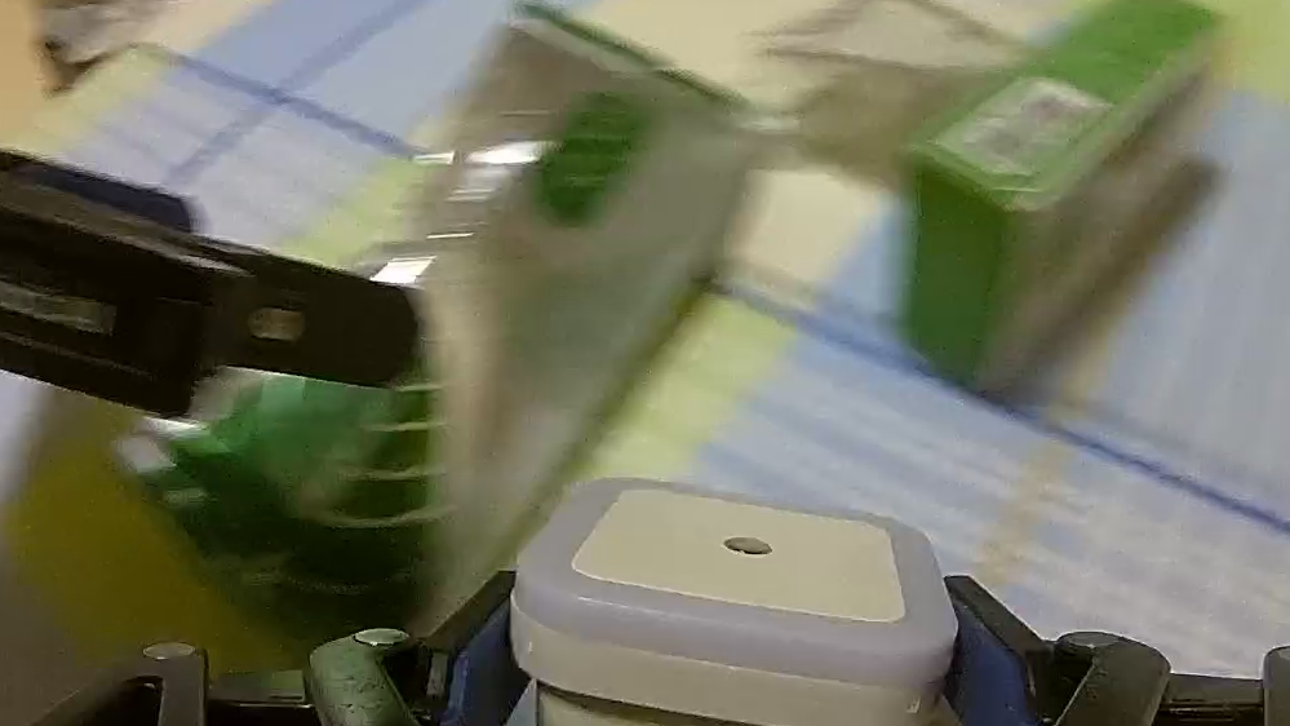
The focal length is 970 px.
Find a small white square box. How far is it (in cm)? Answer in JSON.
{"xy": [688, 632], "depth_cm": 10.4}
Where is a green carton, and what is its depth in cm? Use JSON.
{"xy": [1033, 189], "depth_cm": 18.0}
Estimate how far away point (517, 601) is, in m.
0.110
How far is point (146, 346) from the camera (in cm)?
11.3
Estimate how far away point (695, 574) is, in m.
0.112
